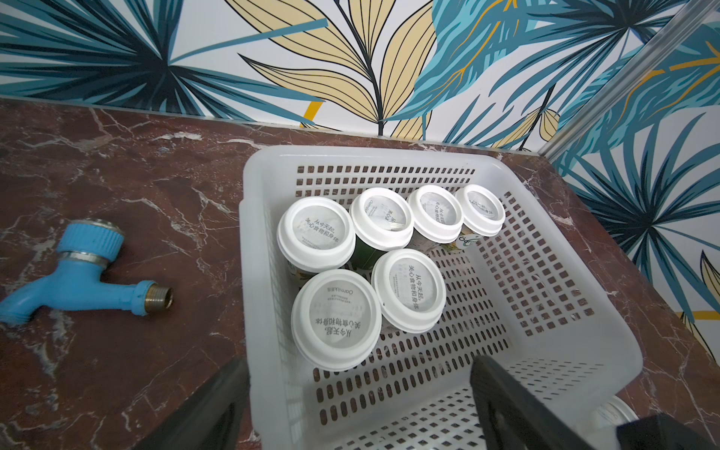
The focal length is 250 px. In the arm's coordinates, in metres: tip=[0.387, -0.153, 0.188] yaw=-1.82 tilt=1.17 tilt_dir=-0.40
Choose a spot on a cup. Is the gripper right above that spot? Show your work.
Cup: pixel (336, 321)
Spot straight below the gripper: (298, 406)
Gap right in the image: about 0.014 m
Gap up in the image: about 0.048 m
Image right, in the arm's axes = (cos(yaw), sin(yaw)) = (cos(-1.82), sin(-1.82)) = (-0.247, -0.969)
Image up, in the arm's axes = (-sin(yaw), cos(yaw)) = (0.969, -0.247)
Move = gap right * image right + gap up * image up = 0.014 * (-0.247, -0.969) + 0.048 * (0.969, -0.247) = (0.043, -0.025) m
Goal = tip + move = (0.387, -0.153) + (0.043, -0.025) = (0.430, -0.178) m
Distance to move = sqrt(0.043^2 + (-0.025)^2) = 0.050 m
Lined up (within 0.02 m)? 0.050 >= 0.02, so no
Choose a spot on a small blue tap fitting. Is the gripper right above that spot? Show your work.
Small blue tap fitting: pixel (71, 289)
Spot straight below the gripper: (298, 406)
Gap right in the image: about -0.190 m
Gap up in the image: about 0.069 m
Image right, in the arm's axes = (cos(yaw), sin(yaw)) = (cos(-1.82), sin(-1.82)) = (-0.247, -0.969)
Image up, in the arm's axes = (-sin(yaw), cos(yaw)) = (0.969, -0.247)
Move = gap right * image right + gap up * image up = -0.190 * (-0.247, -0.969) + 0.069 * (0.969, -0.247) = (0.114, 0.167) m
Goal = tip + move = (0.387, -0.153) + (0.114, 0.167) = (0.501, 0.014) m
Distance to move = sqrt(0.114^2 + 0.167^2) = 0.202 m
Lined up (within 0.02 m)? 0.202 >= 0.02, so no
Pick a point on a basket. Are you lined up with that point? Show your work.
Basket: pixel (531, 311)
Spot straight below the gripper: (298, 406)
Gap right in the image: about 0.278 m
Gap up in the image: about 0.099 m
Image right, in the arm's axes = (cos(yaw), sin(yaw)) = (cos(-1.82), sin(-1.82)) = (-0.247, -0.969)
Image up, in the arm's axes = (-sin(yaw), cos(yaw)) = (0.969, -0.247)
Move = gap right * image right + gap up * image up = 0.278 * (-0.247, -0.969) + 0.099 * (0.969, -0.247) = (0.027, -0.294) m
Goal = tip + move = (0.387, -0.153) + (0.027, -0.294) = (0.414, -0.447) m
Distance to move = sqrt(0.027^2 + (-0.294)^2) = 0.295 m
Lined up (within 0.02 m)? 0.295 >= 0.02, so no
